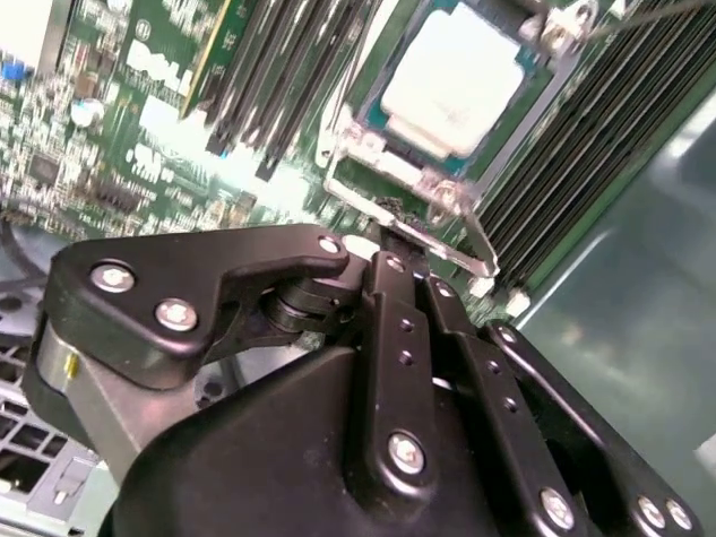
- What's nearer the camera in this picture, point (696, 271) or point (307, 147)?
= point (696, 271)
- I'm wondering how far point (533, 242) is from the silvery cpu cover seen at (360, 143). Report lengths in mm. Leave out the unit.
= 91
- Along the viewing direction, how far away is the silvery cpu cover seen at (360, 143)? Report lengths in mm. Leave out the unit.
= 180
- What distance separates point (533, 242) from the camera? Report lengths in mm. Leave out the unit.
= 204
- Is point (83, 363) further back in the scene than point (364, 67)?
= No
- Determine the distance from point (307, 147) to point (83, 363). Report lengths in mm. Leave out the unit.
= 136
